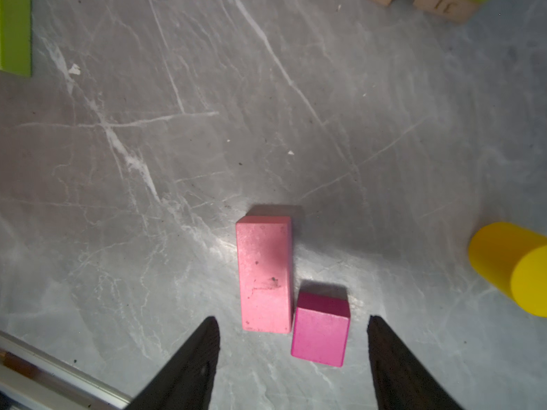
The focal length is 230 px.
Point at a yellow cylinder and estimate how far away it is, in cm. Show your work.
Position in the image: (535, 268)
Edge pixels: (517, 303), (543, 235)
Apparent size = √((543 - 517)² + (303 - 235)²) = 73 px
Real size ≈ 2.9 cm
Depth = focal length · real size / apparent size = 230 · 2.9 / 73 = 9.1 cm
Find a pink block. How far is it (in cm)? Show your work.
Position in the image: (262, 232)
Edge pixels: (239, 275), (291, 274)
Apparent size = √((291 - 239)² + (275 - 274)²) = 52 px
Real size ≈ 2.9 cm
Depth = focal length · real size / apparent size = 230 · 2.9 / 52 = 12.8 cm
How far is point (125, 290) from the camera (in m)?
0.160
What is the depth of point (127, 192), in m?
0.147
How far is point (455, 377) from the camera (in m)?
0.138
